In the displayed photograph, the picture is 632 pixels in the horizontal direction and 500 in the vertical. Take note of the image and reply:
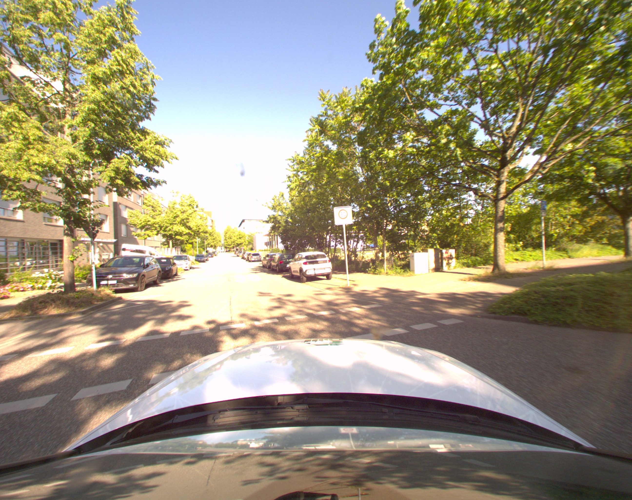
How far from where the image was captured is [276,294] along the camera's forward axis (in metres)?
8.46

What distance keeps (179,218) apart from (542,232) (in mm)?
29864

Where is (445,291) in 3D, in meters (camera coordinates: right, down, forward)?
(3.92, 1.32, 7.38)

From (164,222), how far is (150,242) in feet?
106

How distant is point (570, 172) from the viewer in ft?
36.9

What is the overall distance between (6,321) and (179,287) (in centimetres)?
618

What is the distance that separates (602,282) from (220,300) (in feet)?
31.5

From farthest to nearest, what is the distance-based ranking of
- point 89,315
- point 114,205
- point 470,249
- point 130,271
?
point 114,205
point 470,249
point 130,271
point 89,315

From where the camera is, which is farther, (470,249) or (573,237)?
(573,237)

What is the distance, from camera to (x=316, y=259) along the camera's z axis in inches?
459

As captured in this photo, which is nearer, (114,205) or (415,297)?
(415,297)

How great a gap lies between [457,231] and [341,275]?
6.48m

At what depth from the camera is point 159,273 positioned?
13.4m

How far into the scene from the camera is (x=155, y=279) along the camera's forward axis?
42.0ft

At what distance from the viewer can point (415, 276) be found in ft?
33.7

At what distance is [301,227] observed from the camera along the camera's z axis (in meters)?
21.5

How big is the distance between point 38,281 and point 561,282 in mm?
19644

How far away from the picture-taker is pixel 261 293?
8.93m

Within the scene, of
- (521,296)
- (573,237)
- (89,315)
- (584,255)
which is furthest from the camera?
(573,237)

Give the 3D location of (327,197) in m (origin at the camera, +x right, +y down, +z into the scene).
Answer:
(0.46, -3.58, 16.71)

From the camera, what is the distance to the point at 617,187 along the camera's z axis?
1354 centimetres

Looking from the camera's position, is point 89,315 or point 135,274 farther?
point 135,274

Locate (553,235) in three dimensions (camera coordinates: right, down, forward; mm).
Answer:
(18662, -996, 18927)
